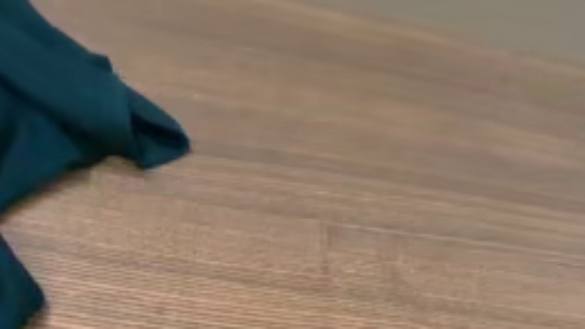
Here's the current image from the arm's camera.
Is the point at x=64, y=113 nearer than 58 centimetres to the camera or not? yes
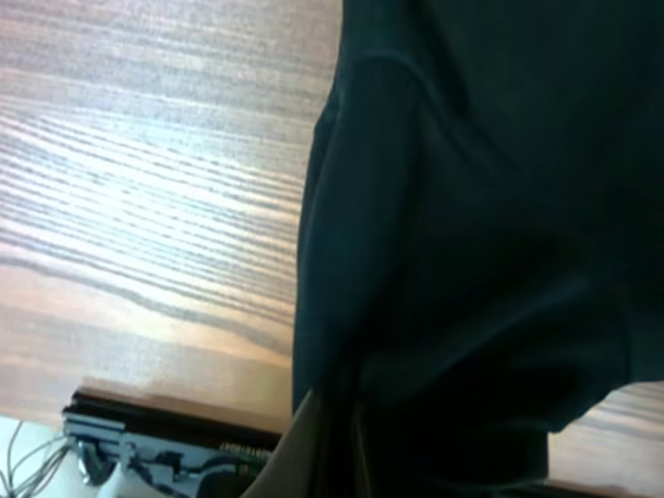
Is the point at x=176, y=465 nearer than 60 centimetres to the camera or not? yes
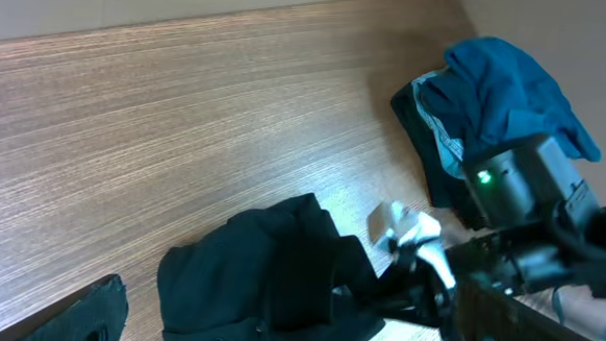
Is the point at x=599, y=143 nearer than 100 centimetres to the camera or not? yes
